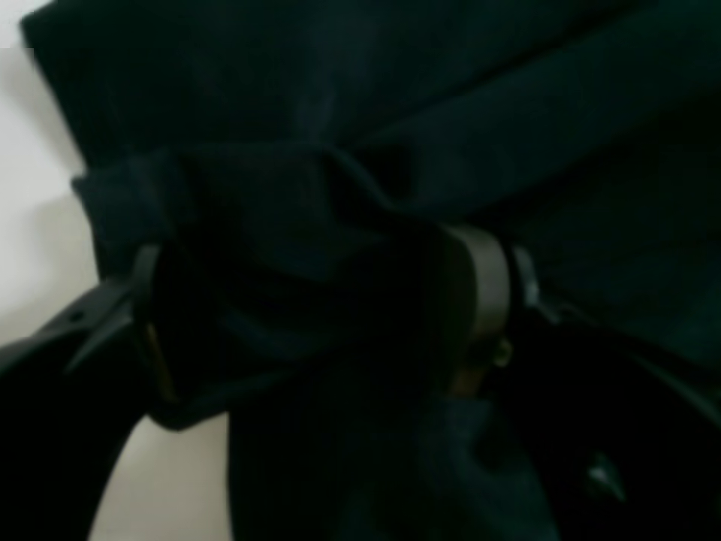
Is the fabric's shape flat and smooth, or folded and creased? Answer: Folded and creased
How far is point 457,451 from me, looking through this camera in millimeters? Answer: Close to 120 mm.
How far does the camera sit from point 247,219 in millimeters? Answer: 108 mm from the camera.
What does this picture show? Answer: Two dark gripper fingers reach in from the sides over a dark, folded piece of fabric lying on a pale surface.
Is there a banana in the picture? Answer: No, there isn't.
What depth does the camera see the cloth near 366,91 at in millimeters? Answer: I'd estimate 114 mm.
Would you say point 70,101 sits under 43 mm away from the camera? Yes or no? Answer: No.
